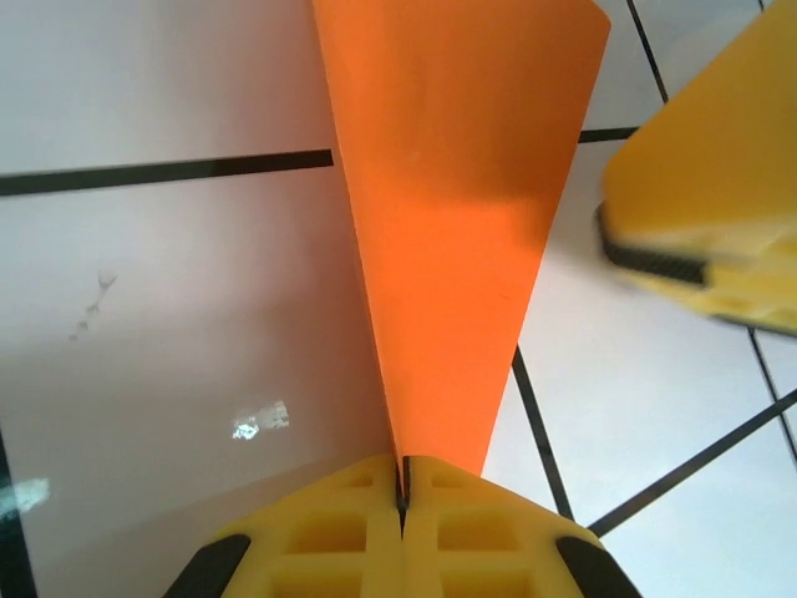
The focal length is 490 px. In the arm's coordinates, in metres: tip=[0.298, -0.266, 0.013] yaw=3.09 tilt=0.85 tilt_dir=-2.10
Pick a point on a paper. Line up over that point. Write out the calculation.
Paper: pixel (461, 212)
Where the gripper would land: (391, 479)
Error right in the image ≈ 0.017 m
Error up in the image ≈ 0.061 m
Image right, in the arm's axes = (cos(yaw), sin(yaw)) = (cos(3.09), sin(3.09)) = (-0.999, 0.052)
Image up, in the arm's axes = (-sin(yaw), cos(yaw)) = (-0.052, -0.999)
Move = error right × image right + error up × image up = 0.017 × (-0.999, 0.052) + 0.061 × (-0.052, -0.999) = (-0.020, -0.060) m
Goal = tip + move = (0.298, -0.266) + (-0.020, -0.060) = (0.278, -0.326) m
Distance to move = √((-0.020)² + (-0.060)²) = 0.063 m
Lined up before moving (within 0.02 m)? 0.063 ≥ 0.02, so no
